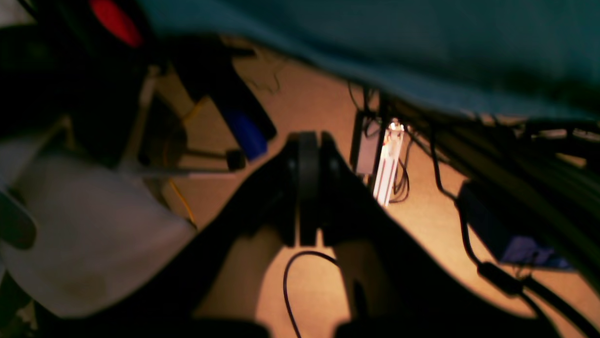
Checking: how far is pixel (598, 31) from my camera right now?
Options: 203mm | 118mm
118mm
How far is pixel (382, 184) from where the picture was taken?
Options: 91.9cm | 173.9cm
91.9cm
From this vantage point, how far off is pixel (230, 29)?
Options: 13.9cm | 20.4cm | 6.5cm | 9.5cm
13.9cm
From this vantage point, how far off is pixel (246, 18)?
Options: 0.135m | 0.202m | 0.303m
0.135m
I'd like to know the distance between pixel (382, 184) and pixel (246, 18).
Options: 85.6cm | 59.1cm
85.6cm
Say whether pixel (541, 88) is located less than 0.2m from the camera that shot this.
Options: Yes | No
Yes
